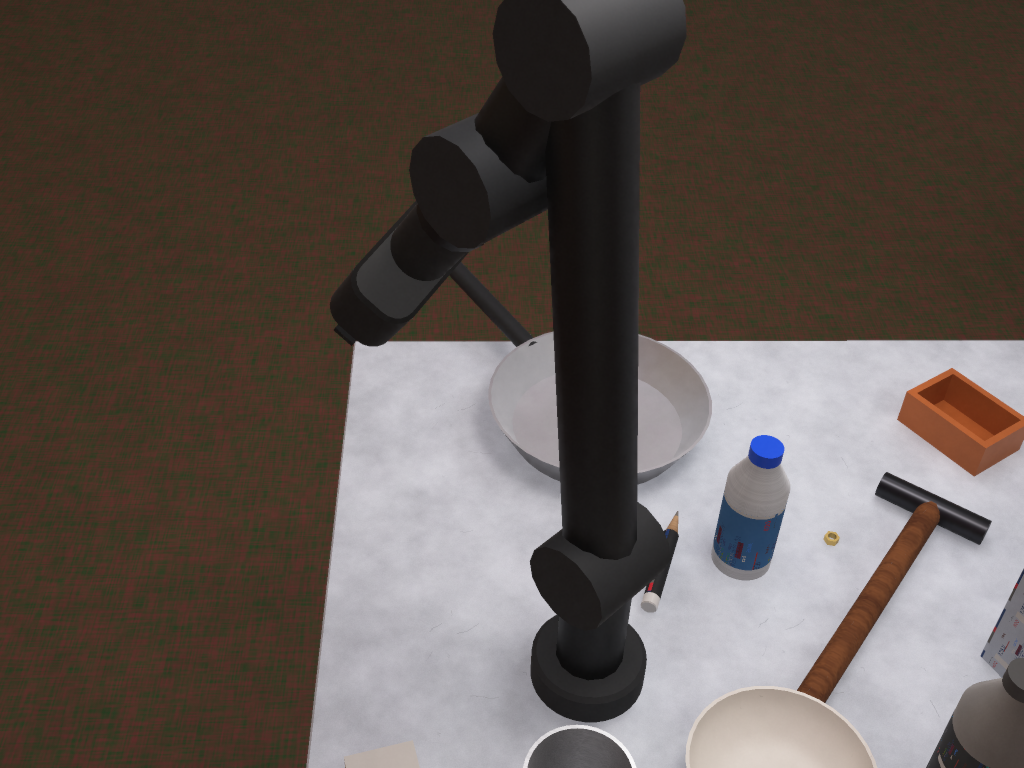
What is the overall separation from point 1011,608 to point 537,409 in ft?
1.699

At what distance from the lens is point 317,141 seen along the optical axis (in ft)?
9.810

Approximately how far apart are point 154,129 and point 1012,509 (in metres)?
2.505

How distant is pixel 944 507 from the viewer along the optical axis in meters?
1.124

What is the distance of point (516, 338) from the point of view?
1284 millimetres

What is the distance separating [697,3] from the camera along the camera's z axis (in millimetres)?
3764

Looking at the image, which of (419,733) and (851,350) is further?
(851,350)

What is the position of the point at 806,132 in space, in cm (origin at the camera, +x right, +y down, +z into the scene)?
(81.0, -69.2, 309.9)

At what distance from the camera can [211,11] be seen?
142.16 inches

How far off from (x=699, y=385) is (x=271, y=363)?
4.160ft

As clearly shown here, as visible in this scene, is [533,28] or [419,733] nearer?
[533,28]

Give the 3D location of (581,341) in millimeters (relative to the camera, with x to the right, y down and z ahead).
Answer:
(46, -28, 738)

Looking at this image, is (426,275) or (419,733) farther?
(419,733)

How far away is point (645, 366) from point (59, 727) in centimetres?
103.6

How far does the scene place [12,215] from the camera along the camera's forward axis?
2682 mm

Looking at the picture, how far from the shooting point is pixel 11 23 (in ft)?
11.490

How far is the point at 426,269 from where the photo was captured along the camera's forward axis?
0.827 meters
